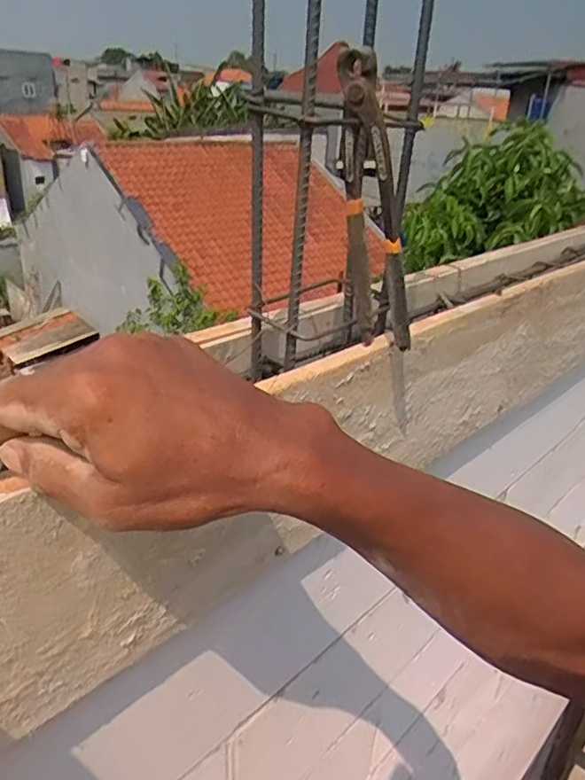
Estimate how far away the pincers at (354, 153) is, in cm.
45.6
